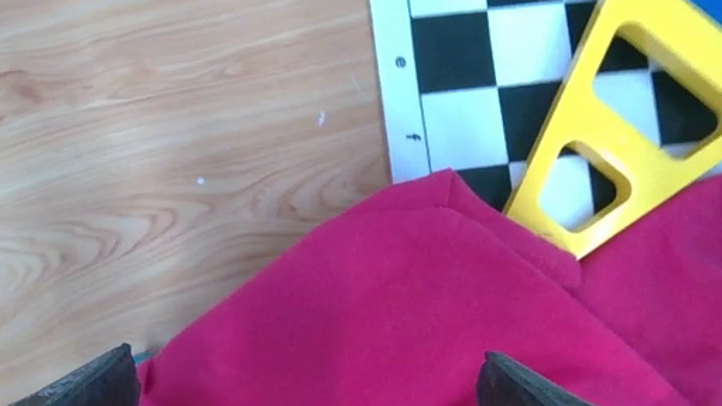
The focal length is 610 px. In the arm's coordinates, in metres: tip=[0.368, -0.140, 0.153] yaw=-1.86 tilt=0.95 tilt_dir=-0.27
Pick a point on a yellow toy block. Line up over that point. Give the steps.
Yellow toy block: pixel (635, 101)
Where the gripper would land: (311, 350)
Gap right in the image ≈ 0.150 m
Gap up in the image ≈ 0.117 m
Image right, in the arm's axes = (cos(yaw), sin(yaw)) = (cos(-1.86), sin(-1.86)) = (-0.285, -0.958)
Image up, in the arm's axes = (-sin(yaw), cos(yaw)) = (0.958, -0.285)
Move = gap right × image right + gap up × image up = 0.150 × (-0.285, -0.958) + 0.117 × (0.958, -0.285) = (0.069, -0.177) m
New position = tip + move = (0.368, -0.140) + (0.069, -0.177) = (0.437, -0.317) m
Length of the move = √(0.069² + (-0.177)²) = 0.190 m
Lined up before the move (within 0.02 m)? 0.190 ≥ 0.02, so no
